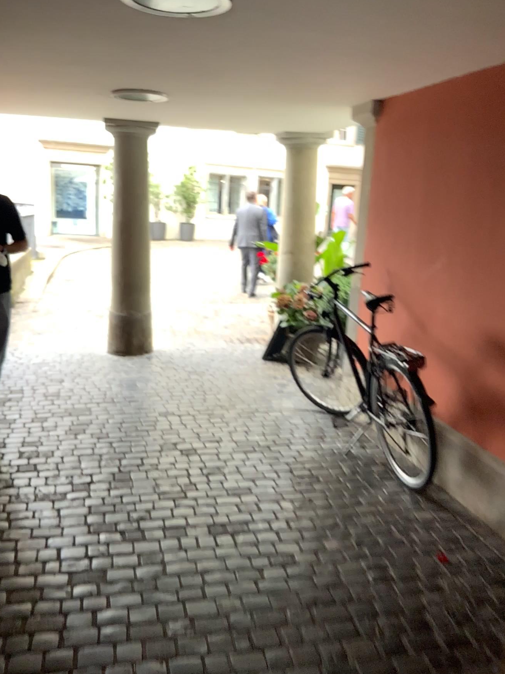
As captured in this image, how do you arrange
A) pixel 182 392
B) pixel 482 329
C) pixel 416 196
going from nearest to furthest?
pixel 482 329 < pixel 416 196 < pixel 182 392

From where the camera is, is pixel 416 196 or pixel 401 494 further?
pixel 416 196

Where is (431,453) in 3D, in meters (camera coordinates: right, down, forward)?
(0.86, 0.56, 3.00)

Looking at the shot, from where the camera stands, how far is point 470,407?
124 inches

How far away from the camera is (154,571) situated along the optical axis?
2453 millimetres

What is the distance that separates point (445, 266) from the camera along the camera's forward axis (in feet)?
11.1

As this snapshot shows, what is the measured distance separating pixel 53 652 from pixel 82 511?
967mm

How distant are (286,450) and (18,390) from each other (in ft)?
7.04

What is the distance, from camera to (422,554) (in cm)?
270

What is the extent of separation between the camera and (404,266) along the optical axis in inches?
152

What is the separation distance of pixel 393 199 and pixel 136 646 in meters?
3.01

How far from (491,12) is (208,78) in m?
1.71

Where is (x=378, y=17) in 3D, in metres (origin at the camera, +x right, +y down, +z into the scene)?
(0.45, -1.13, 2.19)

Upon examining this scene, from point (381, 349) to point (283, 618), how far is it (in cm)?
178

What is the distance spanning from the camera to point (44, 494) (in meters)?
3.05

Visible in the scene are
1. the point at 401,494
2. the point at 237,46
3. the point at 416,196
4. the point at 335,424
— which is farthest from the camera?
the point at 335,424

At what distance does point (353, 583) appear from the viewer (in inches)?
96.9

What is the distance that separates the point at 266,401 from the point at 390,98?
2.28 meters

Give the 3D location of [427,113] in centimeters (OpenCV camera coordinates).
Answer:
(101, -129, 358)

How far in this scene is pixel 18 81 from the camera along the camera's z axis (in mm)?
3831

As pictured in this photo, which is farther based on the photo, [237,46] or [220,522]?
[220,522]

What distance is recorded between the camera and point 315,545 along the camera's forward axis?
2.72 meters

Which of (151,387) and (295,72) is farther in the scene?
(151,387)
